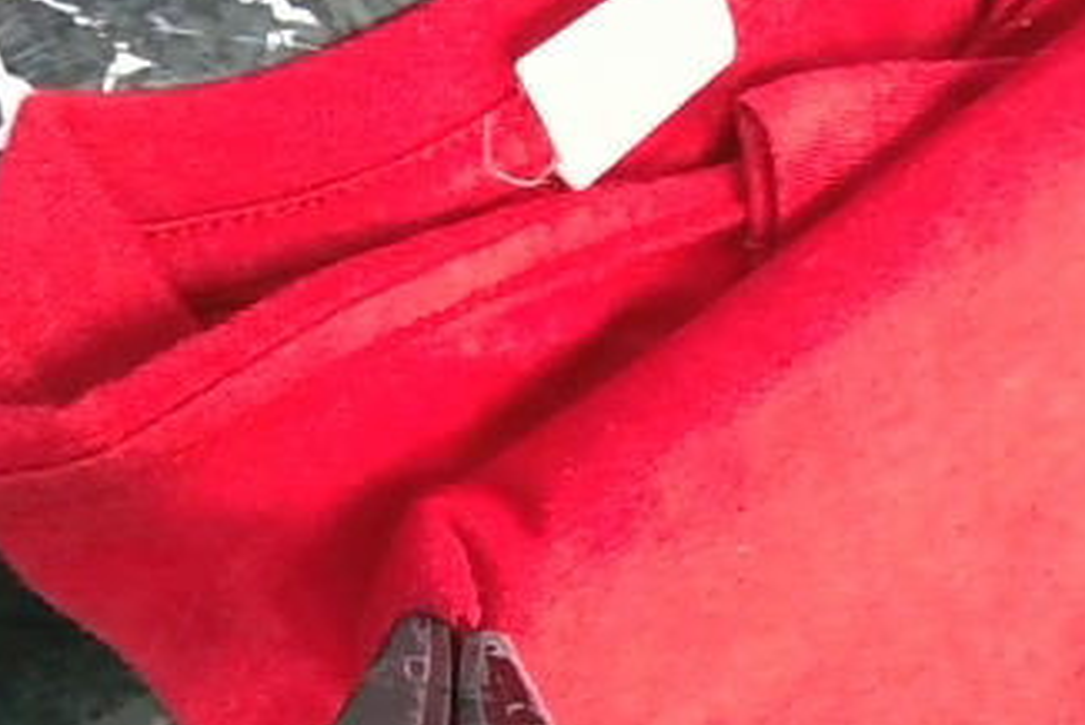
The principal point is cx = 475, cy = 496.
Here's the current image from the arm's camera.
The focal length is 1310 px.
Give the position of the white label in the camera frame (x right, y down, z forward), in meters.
(0.016, -0.050, 0.155)
